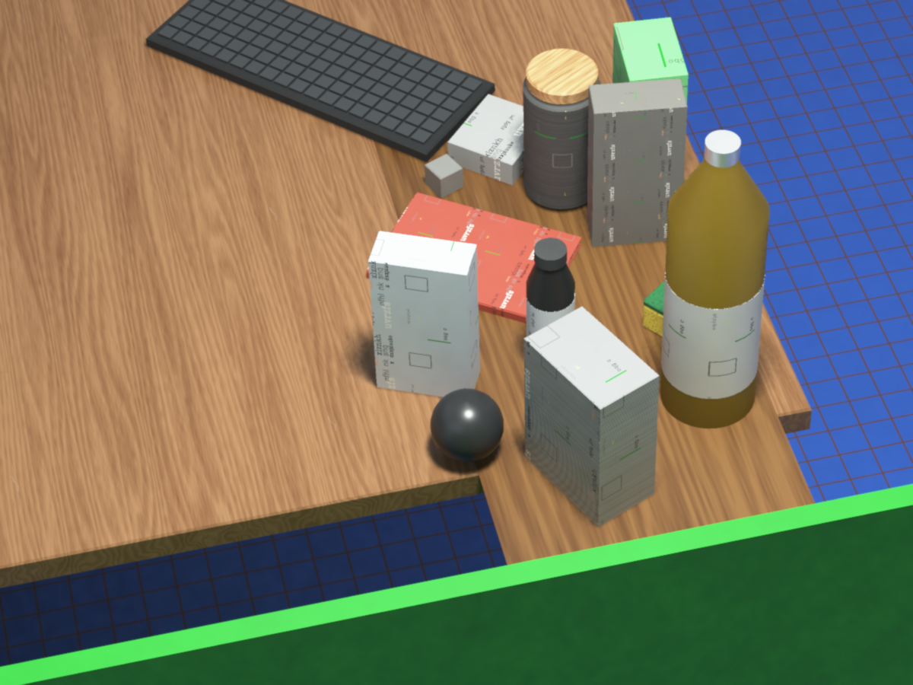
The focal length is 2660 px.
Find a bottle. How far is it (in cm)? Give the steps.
Position in the image: (714, 289)
Endpoints: (665, 275), (763, 283)
Apparent size = sqrt((763 - 665)^2 + (283 - 275)^2) = 98 px
True size: about 8.6 cm
Distance from the camera = focal length * true size / apparent size = 2660 * 8.6 / 98 = 233.4 cm
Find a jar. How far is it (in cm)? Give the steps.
Position in the image: (557, 127)
Endpoints: (547, 206), (565, 49)
Apparent size = sqrt((565 - 547)^2 + (206 - 49)^2) = 158 px
True size: about 16.1 cm
Distance from the camera = focal length * true size / apparent size = 2660 * 16.1 / 158 = 271.1 cm
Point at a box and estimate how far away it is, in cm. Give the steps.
Position in the image: (590, 415)
Endpoints: (591, 315), (591, 520)
Apparent size = 520 - 315 = 205 px
True size: about 18.6 cm
Distance from the camera = focal length * true size / apparent size = 2660 * 18.6 / 205 = 241.3 cm
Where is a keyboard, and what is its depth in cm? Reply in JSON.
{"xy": [326, 70], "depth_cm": 279.0}
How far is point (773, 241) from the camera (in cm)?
385.2
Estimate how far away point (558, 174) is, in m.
2.612
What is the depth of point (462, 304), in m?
2.384
